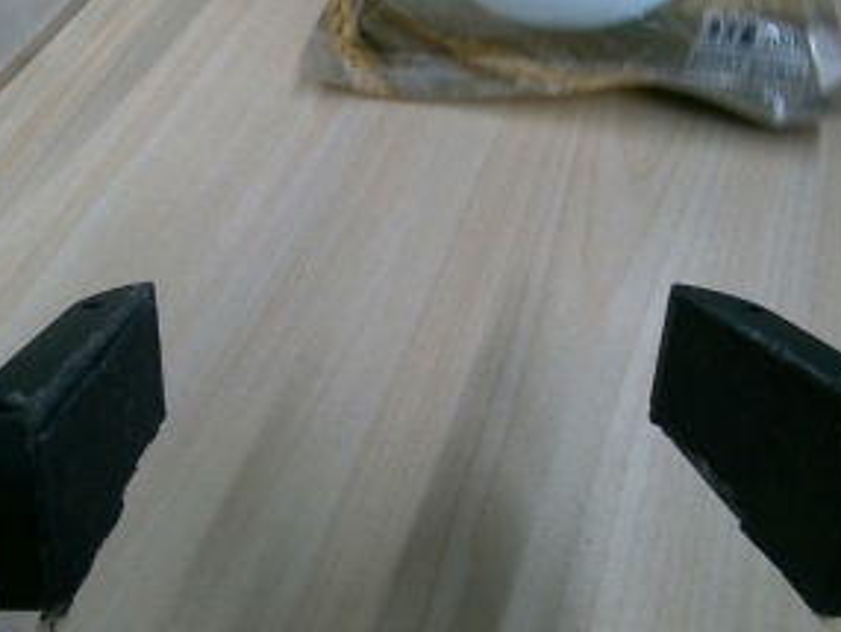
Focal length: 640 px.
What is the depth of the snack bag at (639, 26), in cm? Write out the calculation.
True size ≈ 14.6 cm
Edges: (316, 26), (836, 26)
Size in the image = 836 - 316 = 520 px
Depth = focal length * true size / size in the image = 640 * 14.6 / 520 = 18.0 cm
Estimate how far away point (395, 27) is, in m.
0.174
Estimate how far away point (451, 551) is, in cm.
12.4
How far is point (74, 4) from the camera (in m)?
0.180
